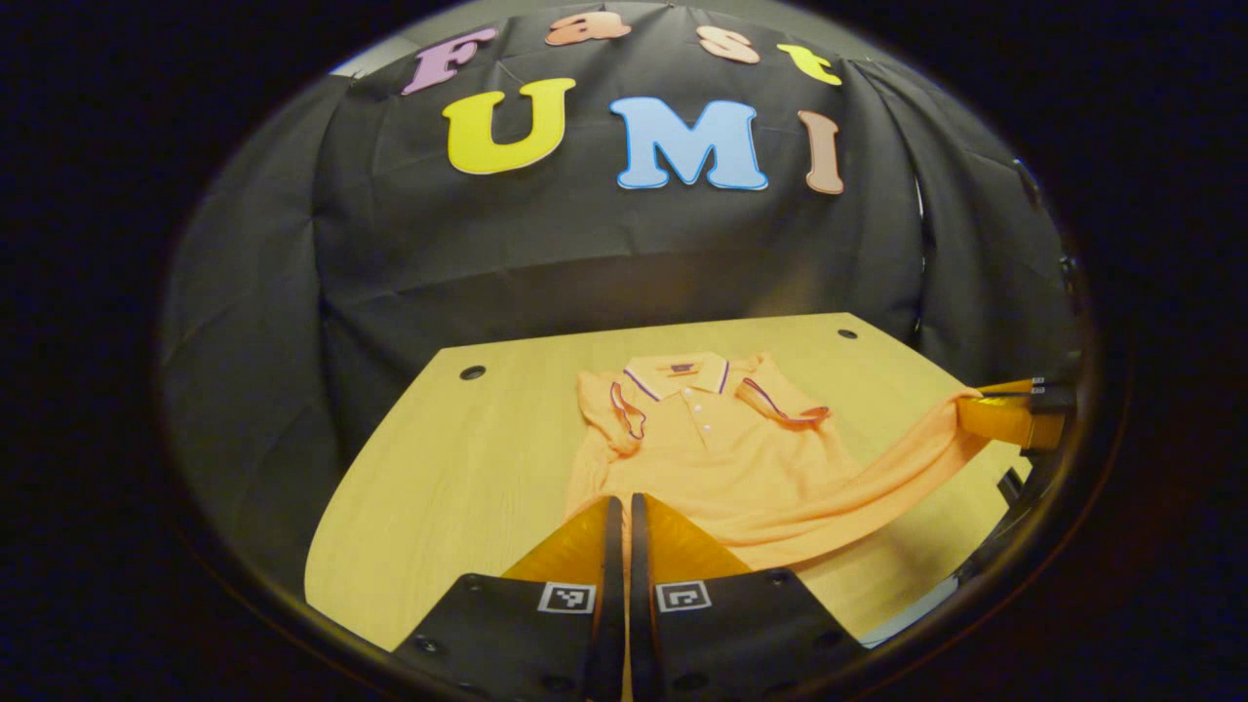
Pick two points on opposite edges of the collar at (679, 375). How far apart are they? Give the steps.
Actual size ~ 16.6 cm
Edges: (631, 380), (727, 372)
Size in the image = sqrt((727 - 631)**2 + (380 - 372)**2) = 96 px
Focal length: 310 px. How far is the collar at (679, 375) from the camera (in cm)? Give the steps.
Distance = focal length * actual size / size in the image = 310 * 16.6 / 96 = 53.6 cm
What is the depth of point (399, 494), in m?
0.30
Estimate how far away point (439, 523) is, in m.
0.27
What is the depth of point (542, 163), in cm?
61.3
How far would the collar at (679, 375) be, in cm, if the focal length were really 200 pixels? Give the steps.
Distance = focal length * actual size / size in the image = 200 * 16.6 / 96 = 34.6 cm
